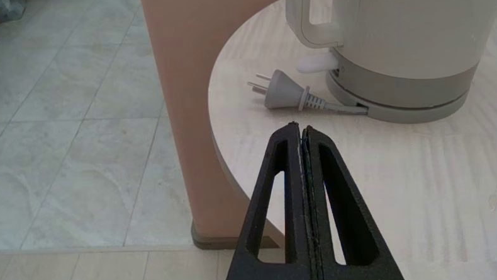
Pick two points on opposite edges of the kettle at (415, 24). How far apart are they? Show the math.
Actual span: about 15.8 cm
Edge pixels: (289, 24), (492, 24)
Span in the image = 492 - 289 = 203 px
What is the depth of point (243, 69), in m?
0.418
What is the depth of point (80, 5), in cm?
221.4
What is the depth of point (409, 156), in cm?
32.7
